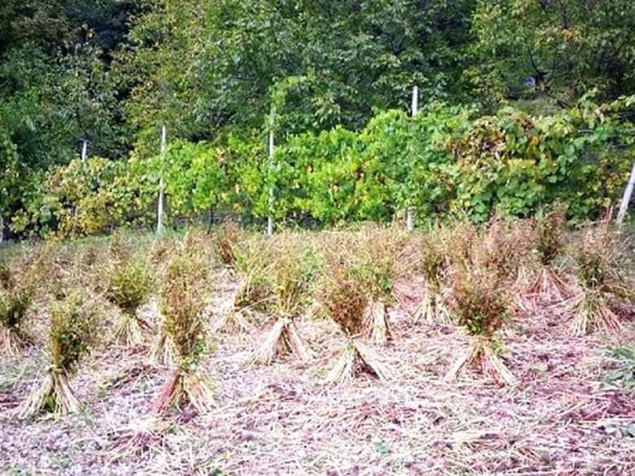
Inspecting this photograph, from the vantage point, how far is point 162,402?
2873 mm

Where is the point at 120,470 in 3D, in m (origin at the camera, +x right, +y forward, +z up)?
(-0.73, 2.43, -0.87)

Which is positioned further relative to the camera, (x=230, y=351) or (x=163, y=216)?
(x=163, y=216)

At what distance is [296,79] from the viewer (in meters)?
8.49

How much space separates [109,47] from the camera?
661 inches

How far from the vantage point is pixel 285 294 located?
3517 millimetres

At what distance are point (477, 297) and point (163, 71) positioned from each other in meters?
10.3

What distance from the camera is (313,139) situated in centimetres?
787

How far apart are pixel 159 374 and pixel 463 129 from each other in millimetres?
4384

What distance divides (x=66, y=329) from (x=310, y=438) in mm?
1204

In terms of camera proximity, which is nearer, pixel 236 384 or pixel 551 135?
pixel 236 384

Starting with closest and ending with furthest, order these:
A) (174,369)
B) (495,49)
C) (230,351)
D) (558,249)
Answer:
(174,369) < (230,351) < (558,249) < (495,49)

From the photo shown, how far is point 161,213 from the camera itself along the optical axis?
9.13 metres

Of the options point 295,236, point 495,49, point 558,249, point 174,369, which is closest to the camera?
point 174,369

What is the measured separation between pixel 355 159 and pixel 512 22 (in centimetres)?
284

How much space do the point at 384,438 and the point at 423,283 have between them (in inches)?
75.5

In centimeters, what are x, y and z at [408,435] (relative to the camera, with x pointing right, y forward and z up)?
(36, 255, -77)

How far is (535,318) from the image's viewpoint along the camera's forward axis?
12.9 ft

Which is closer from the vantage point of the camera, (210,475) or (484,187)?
(210,475)

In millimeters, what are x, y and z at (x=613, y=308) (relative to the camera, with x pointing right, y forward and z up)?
(1716, 3768, -411)

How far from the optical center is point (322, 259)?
155 inches

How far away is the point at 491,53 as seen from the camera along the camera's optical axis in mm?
9252

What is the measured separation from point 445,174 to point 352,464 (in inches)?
181
